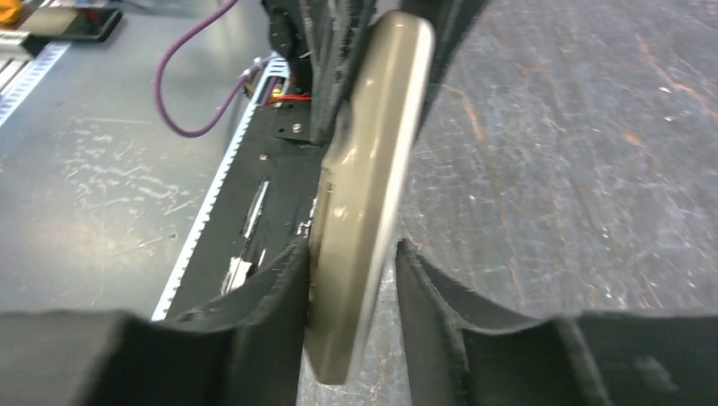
**So how much further back is point (591, 154) than the remote control @ (364, 194), then, in inches? Roughly is fine. Tell me briefly.**
11 inches, approximately.

**Q: distance between point (142, 28) and point (429, 277), in inches? Roughly is fine. Answer in a sentence.**
It's about 27 inches.

**what is distance between the remote control @ (364, 194) and point (695, 88)
Give it in inches. Roughly is fine. Tell me briefly.**
21 inches or so.

**Estimate depth: point (311, 216). Give it in inches. Roughly is fine. Tell me briefly.**
Maybe 16 inches.

**Is the gap between the camera and point (429, 277) smaller than 8.7 inches? Yes or no?**
yes

**does the camera sit more than 24 inches from point (464, 118)
Yes or no?**
no

**Distance between point (383, 86) and point (311, 216) please
Give it in inches. Roughly is fine. Answer in a sentence.**
I'd say 12 inches.

